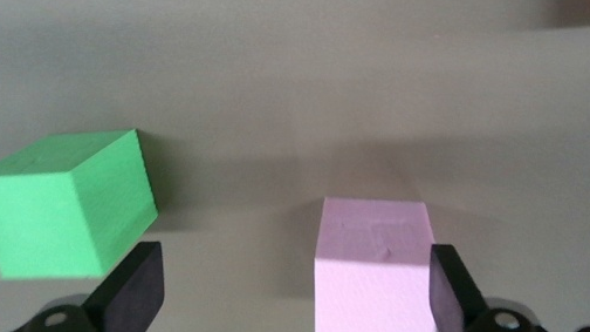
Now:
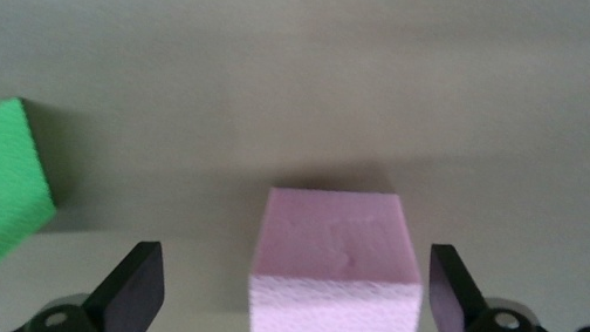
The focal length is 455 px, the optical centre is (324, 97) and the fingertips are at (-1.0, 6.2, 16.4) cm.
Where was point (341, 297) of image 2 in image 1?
[382, 278]
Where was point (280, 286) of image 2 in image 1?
[336, 269]
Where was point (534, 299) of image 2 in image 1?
[541, 292]
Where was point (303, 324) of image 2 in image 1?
[354, 299]
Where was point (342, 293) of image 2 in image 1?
[383, 275]
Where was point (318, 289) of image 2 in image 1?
[365, 271]
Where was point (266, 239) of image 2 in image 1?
[323, 234]
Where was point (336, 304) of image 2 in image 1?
[379, 282]
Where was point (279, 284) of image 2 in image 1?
[335, 267]
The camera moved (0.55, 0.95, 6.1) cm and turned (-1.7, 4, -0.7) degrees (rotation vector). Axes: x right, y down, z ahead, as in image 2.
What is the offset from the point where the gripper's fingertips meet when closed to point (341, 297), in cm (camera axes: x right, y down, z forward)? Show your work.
In image 1: (382, 278)
Lens distortion: small
With the camera's turn undone = (382, 278) rotated by (1.7, -4, 0.7) degrees = (347, 262)
Shift in y = 262 - 297 = -35 px
Pixels from centre = 262 - 97 = 165 px
Depth = (focal length * move down - pixels from centre * move ahead) / shift = (455 * 0.95 - 165 * 6.1) / (-35) = (432.25 - 1006.5) / (-35) = -574.25 / (-35) = 16.4 cm
Right of the camera = (x - centre x) * depth / focal length = (341 - 324) * 16.4 / 455 = 0.6 cm
Down from the camera = (y - centre y) * depth / focal length = (297 - 97) * 16.4 / 455 = 7.2 cm
Offset = (right, down, depth) - fingertips = (0.6, 7.2, 16.4) - (-1.0, 6.2, 16.4) = (1.6, 1.0, 0.0) cm
If I closed now, would that point be between the fingertips? maybe
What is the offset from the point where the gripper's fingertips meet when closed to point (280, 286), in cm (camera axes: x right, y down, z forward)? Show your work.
In image 1: (336, 269)
Lens distortion: small
With the camera's turn undone = (336, 269) rotated by (1.7, -4, 0.7) degrees = (302, 254)
Shift in y = 254 - 286 = -32 px
Pixels from centre = 254 - 97 = 157 px
Depth = (focal length * move down - pixels from centre * move ahead) / shift = (455 * 0.95 - 157 * 6.1) / (-32) = (432.25 - 957.7) / (-32) = -525.45 / (-32) = 16.4 cm
Right of the camera = (x - centre x) * depth / focal length = (280 - 324) * 16.4 / 455 = -1.6 cm
Down from the camera = (y - centre y) * depth / focal length = (286 - 97) * 16.4 / 455 = 6.8 cm
Offset = (right, down, depth) - fingertips = (-1.6, 6.8, 16.4) - (-1.0, 6.2, 16.4) = (-0.6, 0.6, 0.0) cm
If I closed now, would that point be between the fingertips? yes
